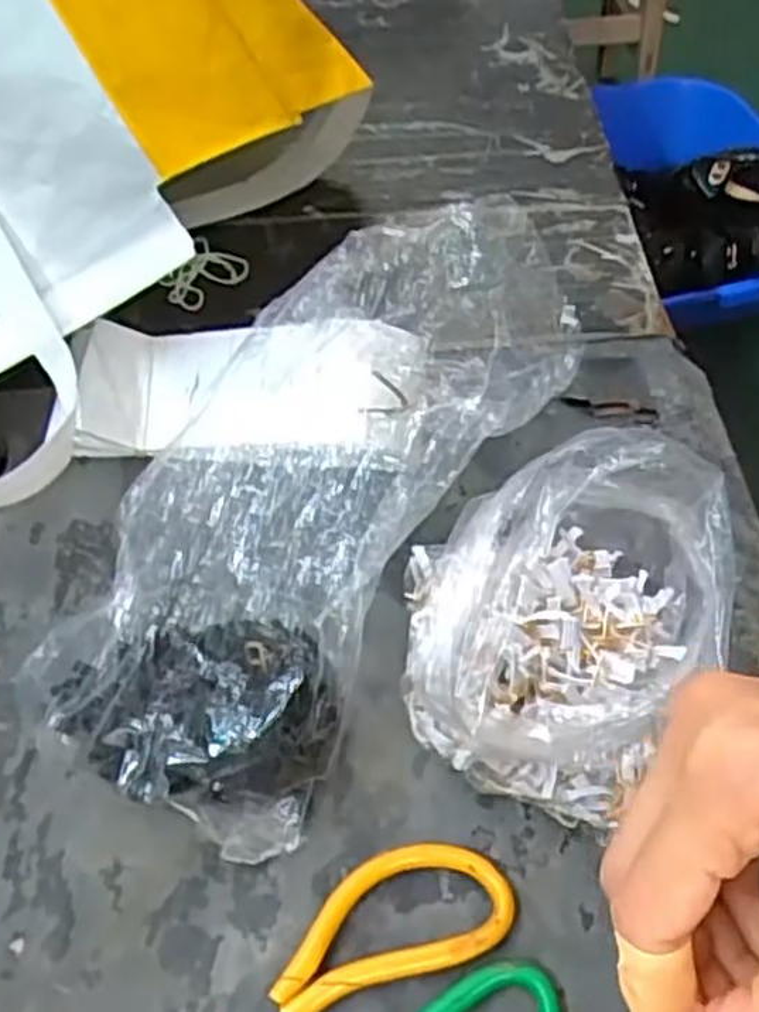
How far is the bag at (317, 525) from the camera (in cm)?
43.3
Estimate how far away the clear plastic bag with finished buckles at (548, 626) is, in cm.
40.9
